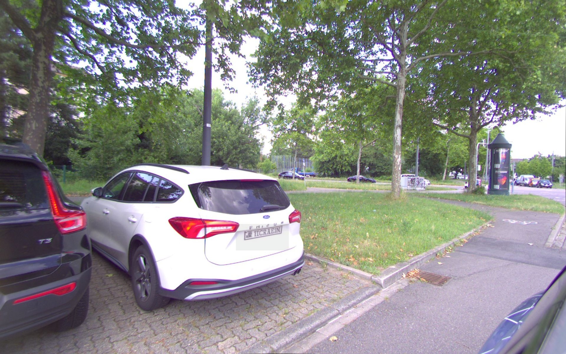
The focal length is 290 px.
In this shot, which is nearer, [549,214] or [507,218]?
[507,218]

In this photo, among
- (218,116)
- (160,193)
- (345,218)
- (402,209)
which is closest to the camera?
(160,193)

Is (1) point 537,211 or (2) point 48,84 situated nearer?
(2) point 48,84

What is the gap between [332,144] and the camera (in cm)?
3535

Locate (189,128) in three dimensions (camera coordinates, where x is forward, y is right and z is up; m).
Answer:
(27.37, -8.43, 4.04)

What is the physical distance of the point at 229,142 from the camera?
81.9ft

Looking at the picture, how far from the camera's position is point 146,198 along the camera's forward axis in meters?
3.39

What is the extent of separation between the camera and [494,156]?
83.0 ft

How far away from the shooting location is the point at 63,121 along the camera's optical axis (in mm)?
22146

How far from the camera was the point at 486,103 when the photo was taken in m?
19.7

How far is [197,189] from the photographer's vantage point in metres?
2.87

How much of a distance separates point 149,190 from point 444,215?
29.1ft

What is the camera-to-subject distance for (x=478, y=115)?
20.4 metres

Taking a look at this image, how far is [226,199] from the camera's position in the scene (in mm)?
2924

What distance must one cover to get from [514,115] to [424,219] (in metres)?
20.9

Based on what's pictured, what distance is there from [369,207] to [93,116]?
48.8ft

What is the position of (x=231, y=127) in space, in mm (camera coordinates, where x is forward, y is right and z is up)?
(25041, -4054, 3783)

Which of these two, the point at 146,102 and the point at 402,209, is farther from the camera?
the point at 146,102

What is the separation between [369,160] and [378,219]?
56.3 metres

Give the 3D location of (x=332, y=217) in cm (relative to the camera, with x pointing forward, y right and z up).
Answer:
(814, 148, -117)

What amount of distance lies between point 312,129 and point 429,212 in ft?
117

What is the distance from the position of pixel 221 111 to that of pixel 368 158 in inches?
1654

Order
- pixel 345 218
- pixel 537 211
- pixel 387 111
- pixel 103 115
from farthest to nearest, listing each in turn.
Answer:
pixel 387 111, pixel 103 115, pixel 537 211, pixel 345 218
